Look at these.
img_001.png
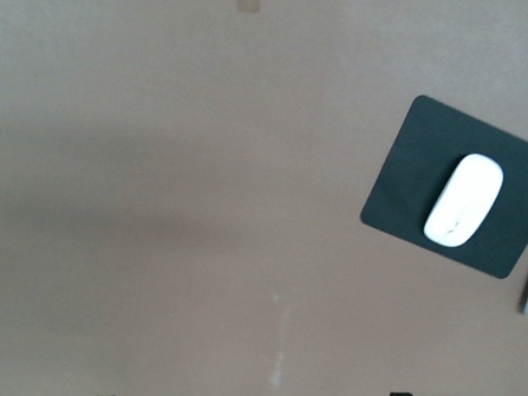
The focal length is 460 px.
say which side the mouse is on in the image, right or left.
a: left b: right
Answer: b
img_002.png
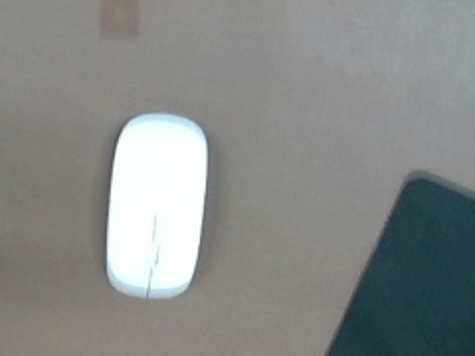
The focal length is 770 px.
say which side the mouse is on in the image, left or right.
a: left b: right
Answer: a
